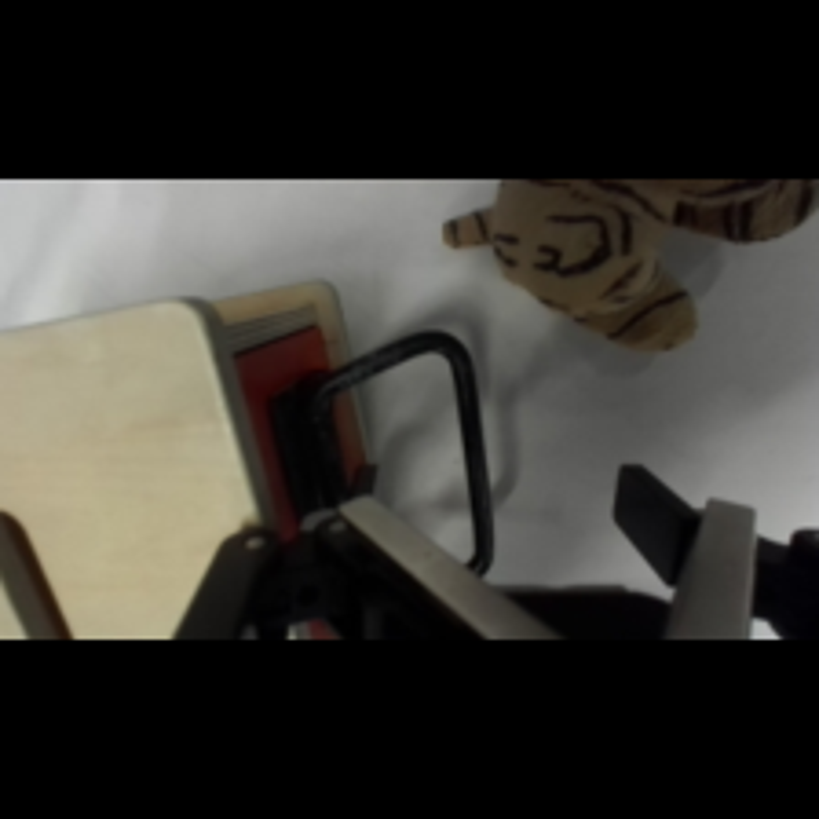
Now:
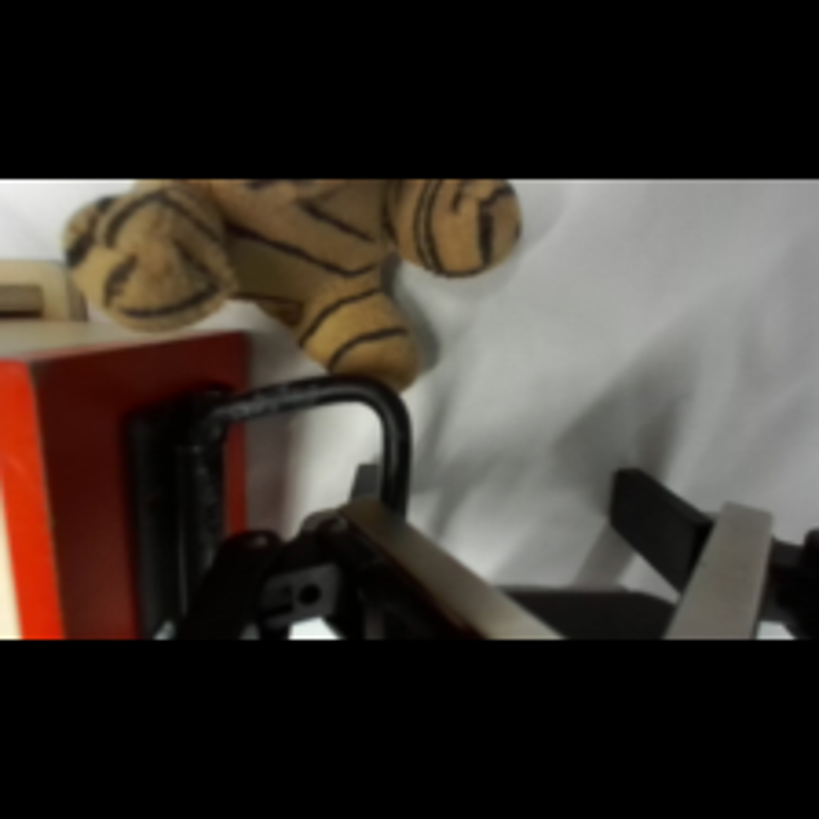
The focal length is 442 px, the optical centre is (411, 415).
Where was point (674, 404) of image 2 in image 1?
out of view
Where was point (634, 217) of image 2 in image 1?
out of view
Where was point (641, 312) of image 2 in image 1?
out of view
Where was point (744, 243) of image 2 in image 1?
out of view
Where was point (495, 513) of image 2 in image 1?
[742, 434]
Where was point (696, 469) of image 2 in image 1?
out of view
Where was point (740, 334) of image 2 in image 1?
out of view
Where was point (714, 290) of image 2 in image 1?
out of view
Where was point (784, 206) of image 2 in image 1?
out of view
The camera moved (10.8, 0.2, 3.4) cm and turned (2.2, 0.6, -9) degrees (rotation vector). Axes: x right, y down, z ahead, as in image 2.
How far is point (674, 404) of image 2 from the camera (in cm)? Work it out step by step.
Match in image 1: out of view, so can't triangulate
Depth by eye ~ 14.2 cm
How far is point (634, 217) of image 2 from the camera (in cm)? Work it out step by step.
Match in image 1: out of view, so can't triangulate
Depth by eye ~ 13.3 cm
